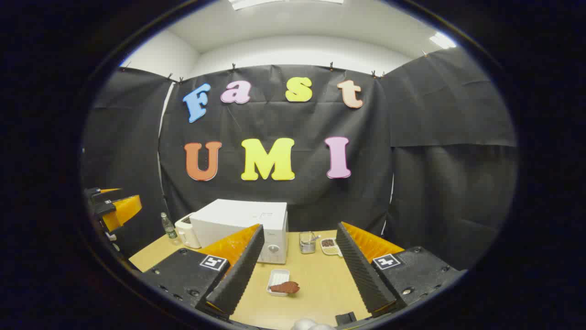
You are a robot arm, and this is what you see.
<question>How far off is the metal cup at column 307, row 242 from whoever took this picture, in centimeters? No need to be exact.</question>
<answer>65 cm</answer>
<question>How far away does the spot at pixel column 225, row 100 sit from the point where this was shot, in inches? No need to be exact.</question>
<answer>35 in</answer>
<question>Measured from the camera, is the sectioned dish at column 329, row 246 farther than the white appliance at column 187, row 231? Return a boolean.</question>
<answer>true</answer>
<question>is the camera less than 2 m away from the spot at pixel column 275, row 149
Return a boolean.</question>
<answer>true</answer>
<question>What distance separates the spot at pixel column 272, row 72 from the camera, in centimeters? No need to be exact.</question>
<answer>91 cm</answer>
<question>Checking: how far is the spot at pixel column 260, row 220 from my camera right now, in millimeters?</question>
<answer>553 mm</answer>
